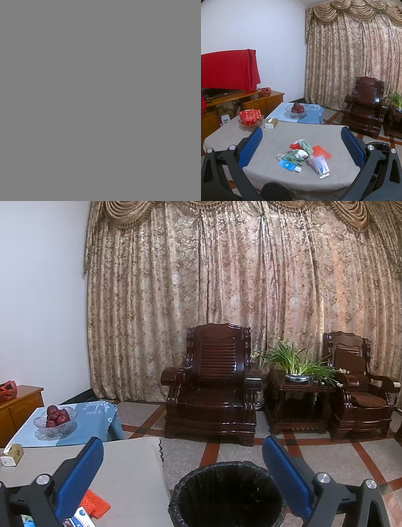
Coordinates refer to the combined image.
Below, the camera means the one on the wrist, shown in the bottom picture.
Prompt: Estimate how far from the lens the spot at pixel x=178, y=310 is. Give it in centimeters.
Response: 229.8 centimeters

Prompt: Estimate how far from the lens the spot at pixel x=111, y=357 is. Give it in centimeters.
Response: 257.2 centimeters

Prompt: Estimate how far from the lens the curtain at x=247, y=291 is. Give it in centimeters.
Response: 215.4 centimeters

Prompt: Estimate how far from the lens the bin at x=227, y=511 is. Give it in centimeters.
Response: 58.3 centimeters

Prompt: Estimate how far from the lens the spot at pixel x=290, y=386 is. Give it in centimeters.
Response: 161.9 centimeters

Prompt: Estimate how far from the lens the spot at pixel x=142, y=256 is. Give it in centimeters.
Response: 228.5 centimeters

